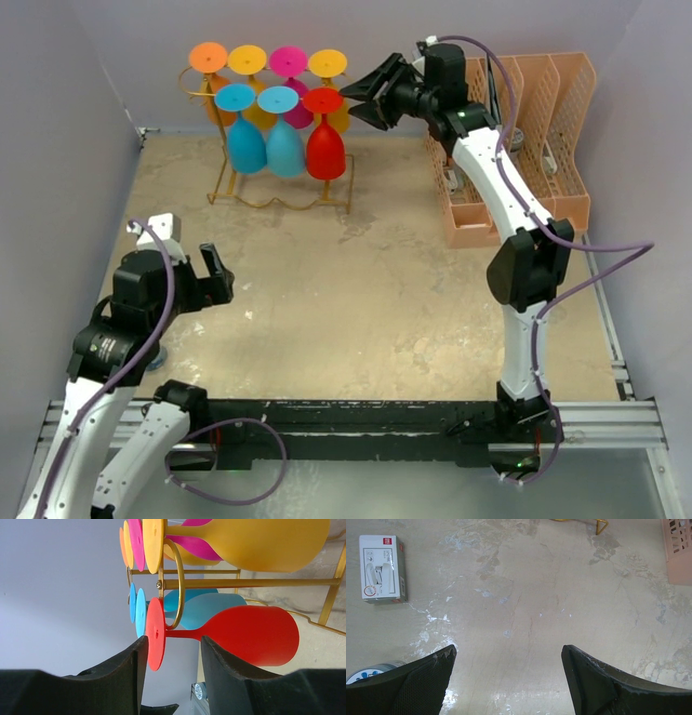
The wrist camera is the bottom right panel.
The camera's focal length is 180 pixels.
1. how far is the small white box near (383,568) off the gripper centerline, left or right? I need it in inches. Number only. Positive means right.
-8.7
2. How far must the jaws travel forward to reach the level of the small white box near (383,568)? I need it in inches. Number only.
6.8
